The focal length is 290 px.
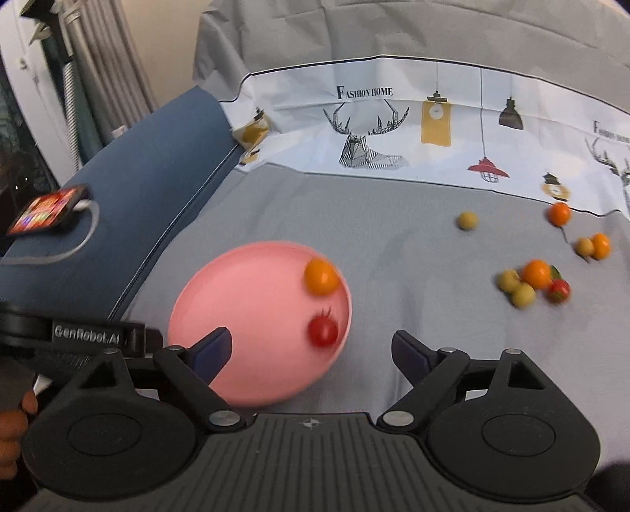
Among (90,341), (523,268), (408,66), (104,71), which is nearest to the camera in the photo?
(90,341)

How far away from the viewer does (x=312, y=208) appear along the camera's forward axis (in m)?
0.44

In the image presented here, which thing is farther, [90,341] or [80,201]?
[80,201]

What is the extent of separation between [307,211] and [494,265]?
27.6 cm

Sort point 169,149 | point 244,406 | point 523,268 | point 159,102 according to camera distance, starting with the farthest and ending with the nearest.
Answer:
point 159,102, point 169,149, point 523,268, point 244,406

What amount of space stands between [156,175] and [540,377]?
0.47 meters

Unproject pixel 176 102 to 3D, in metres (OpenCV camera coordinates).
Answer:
(-0.289, -0.341, 0.510)

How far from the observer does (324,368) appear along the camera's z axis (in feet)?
0.83

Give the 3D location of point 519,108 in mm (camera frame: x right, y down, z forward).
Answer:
(429, -321, 436)

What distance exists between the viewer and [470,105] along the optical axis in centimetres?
47.4

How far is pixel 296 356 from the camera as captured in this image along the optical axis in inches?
11.07

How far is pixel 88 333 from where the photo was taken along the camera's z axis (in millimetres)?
123

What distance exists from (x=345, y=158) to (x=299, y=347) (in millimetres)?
371

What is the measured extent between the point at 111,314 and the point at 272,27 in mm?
607

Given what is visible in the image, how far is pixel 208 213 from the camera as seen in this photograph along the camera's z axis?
1.457ft

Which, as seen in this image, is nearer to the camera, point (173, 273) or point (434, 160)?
point (173, 273)

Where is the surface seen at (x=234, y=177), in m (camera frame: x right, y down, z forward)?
(-0.149, -0.164, 0.534)

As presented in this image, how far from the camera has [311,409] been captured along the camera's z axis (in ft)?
0.82

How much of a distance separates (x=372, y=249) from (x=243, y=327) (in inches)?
7.35

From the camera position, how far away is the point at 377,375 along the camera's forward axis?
0.26 meters

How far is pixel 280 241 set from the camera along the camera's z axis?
0.41m

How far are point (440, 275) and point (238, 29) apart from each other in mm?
629
